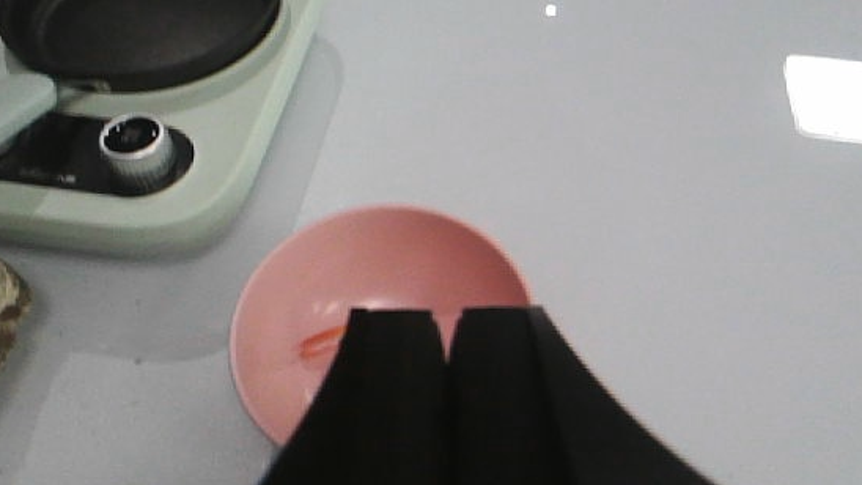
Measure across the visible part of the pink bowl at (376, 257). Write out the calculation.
True span ≈ 12.8 cm
Edge pixels: (233, 370), (477, 232)
Span in the image = √((477 − 233)² + (370 − 232)²) = 280 px
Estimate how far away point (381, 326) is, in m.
0.11
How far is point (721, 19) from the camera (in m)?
0.59
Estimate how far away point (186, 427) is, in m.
0.37
